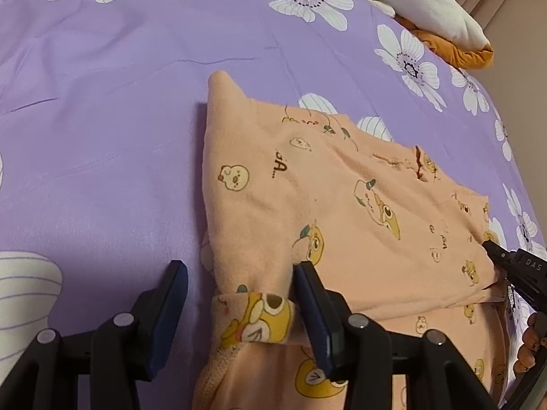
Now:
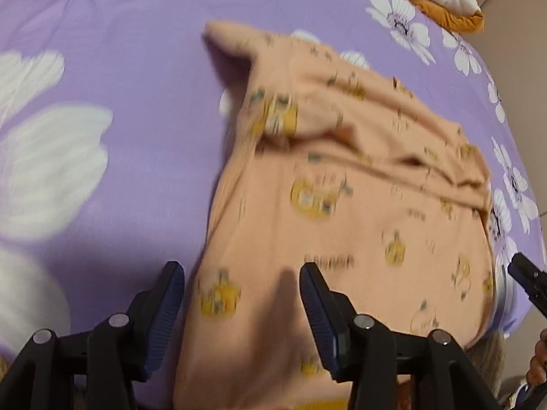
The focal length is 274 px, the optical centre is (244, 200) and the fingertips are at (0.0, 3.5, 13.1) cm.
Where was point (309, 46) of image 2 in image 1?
[323, 122]
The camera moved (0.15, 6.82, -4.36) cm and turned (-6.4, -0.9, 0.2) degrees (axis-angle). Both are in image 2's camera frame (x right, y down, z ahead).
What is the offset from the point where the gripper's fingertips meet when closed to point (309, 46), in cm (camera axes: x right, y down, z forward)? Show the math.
Match in image 1: (323, 122)
Lens distortion: too large to triangulate
Depth by eye ~ 23.9 cm
Right of the camera ~ 6.5 cm
Down from the camera ~ -15.4 cm
Offset = (right, down, depth) - fingertips = (6.5, -15.4, 23.9) - (0.0, 3.5, 13.1) = (6.5, -18.9, 10.8) cm
If I closed now, would that point be between the fingertips? no
